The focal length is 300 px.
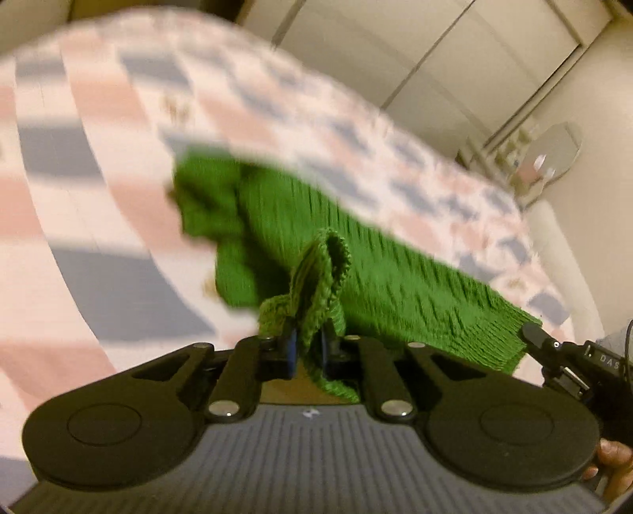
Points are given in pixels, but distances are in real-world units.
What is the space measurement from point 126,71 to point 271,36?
1575mm

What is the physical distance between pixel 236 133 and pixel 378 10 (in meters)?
1.65

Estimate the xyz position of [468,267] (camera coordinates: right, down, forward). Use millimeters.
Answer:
(439, 35, 757)

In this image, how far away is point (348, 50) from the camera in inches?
62.72

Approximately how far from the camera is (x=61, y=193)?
278 mm

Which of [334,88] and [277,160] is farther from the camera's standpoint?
[334,88]

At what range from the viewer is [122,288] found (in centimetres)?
27.5

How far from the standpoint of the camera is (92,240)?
0.28 metres

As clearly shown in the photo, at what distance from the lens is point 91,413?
0.05 m

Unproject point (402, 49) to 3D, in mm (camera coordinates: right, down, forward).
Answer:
(587, -1352, 1529)

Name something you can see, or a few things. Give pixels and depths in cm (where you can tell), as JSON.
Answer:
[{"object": "checkered quilt", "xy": [98, 178], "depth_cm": 32.7}, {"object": "green sweater", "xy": [396, 276]}]

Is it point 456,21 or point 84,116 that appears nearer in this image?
point 84,116

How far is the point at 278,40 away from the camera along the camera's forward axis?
1.58 m

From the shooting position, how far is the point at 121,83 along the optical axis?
0.40 m

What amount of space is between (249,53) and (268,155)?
585mm

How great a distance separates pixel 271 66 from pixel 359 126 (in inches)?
14.29

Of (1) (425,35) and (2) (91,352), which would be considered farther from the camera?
(1) (425,35)

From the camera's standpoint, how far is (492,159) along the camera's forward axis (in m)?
1.86
